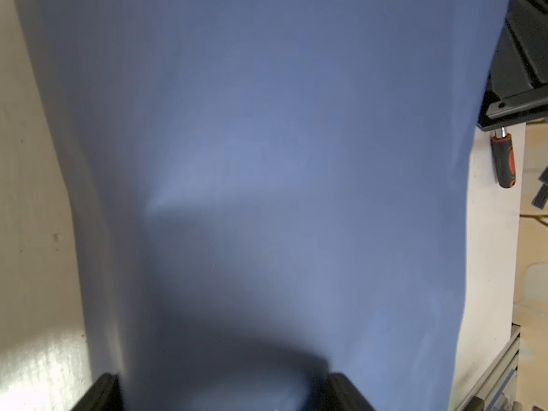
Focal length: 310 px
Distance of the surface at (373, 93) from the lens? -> Somewhere near 3.4 in.
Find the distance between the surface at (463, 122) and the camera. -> Close to 4.4 in.
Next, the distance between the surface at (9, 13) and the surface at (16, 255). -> Somewhere around 2.9 in.
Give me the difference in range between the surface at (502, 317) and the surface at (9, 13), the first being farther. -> Looks like 17.4 in.
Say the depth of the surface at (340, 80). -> I'd estimate 3.2 in.
